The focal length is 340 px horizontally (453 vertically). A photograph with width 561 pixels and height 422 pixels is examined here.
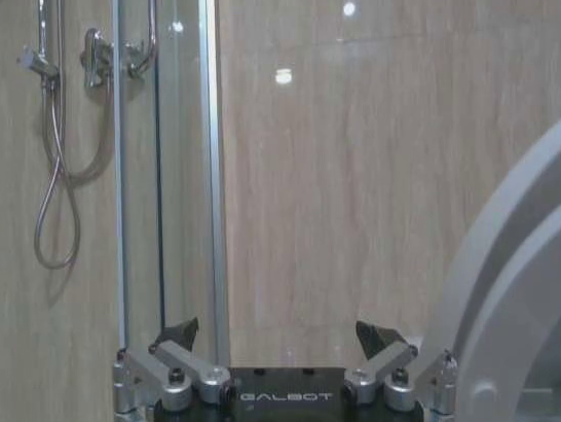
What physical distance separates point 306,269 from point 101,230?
0.581 m

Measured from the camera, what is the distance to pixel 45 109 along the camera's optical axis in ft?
3.029

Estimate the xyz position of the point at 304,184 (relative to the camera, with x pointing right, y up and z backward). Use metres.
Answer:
(0.063, 0.055, -0.939)

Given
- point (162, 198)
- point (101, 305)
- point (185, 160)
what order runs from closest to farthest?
1. point (162, 198)
2. point (185, 160)
3. point (101, 305)

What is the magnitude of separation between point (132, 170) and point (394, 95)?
734 mm

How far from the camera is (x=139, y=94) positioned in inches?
21.41

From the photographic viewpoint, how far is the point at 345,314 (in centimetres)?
90.5

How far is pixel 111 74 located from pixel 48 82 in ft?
0.648

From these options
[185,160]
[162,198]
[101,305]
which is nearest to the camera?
[162,198]

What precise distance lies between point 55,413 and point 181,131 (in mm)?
692

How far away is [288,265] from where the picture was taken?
91.8cm

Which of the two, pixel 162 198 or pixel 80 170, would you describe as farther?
pixel 80 170

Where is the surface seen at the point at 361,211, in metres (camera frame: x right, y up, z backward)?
(0.218, -0.001, -0.931)

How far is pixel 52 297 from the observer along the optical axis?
2.945ft

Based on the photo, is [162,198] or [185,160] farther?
[185,160]

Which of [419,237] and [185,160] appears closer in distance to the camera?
[185,160]

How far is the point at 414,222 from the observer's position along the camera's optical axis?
3.031 feet

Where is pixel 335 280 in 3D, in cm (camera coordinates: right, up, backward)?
(14.6, -14.2, -91.4)

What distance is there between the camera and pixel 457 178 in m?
0.928

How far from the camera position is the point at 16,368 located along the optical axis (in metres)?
0.886

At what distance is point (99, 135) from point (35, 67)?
0.625 feet

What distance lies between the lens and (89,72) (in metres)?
0.863

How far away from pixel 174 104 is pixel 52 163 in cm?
49.0
